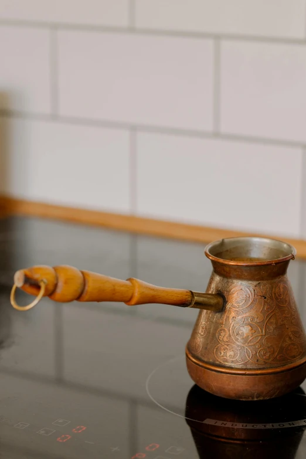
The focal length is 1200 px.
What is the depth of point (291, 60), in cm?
119.5
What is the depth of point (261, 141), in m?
1.24
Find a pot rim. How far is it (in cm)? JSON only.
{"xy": [251, 263], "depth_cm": 82.9}
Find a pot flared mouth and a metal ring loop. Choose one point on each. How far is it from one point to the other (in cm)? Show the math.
Pot flared mouth: at (250, 251), depth ≈ 89.6 cm
Metal ring loop: at (33, 302), depth ≈ 75.7 cm
Offset across the image ≈ 15.1 cm
Depth offset = 89.6 - 75.7 = 13.9 cm
Straight-line distance = sqrt(offset across the image^2 + depth offset^2) = sqrt(15.1^2 + 13.9^2) = 20.5 cm
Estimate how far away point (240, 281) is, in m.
0.84
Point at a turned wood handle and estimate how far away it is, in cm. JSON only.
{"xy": [107, 288], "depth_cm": 78.2}
